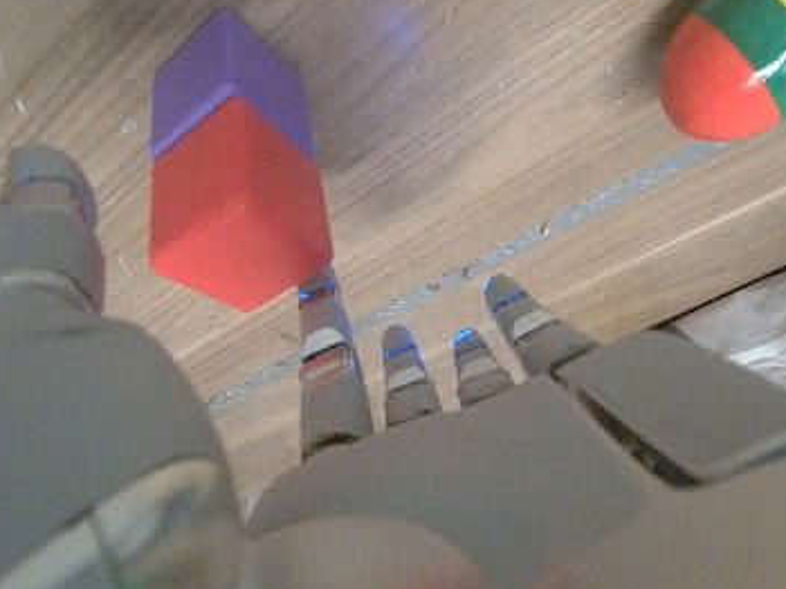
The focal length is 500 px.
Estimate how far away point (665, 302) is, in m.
0.467
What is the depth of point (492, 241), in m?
0.327
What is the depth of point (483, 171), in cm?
27.1
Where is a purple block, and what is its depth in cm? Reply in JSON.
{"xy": [230, 93], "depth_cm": 15.4}
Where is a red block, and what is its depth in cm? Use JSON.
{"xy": [239, 207], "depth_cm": 13.6}
